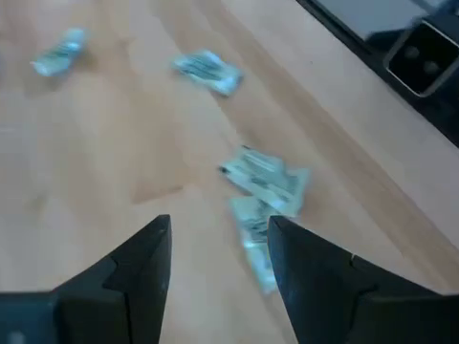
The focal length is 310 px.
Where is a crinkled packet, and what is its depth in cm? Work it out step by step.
Location: (202, 66)
Opposite edges: (184, 55), (237, 87)
Apparent span = sqrt((237 - 184)**2 + (87 - 55)**2) = 62 px
Physical span ~ 5.3 cm
Distance from the camera = focal length * physical span / apparent span = 310 * 5.3 / 62 = 26.5 cm
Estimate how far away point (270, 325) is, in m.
0.166
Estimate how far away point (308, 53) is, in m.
0.276
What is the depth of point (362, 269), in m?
0.067
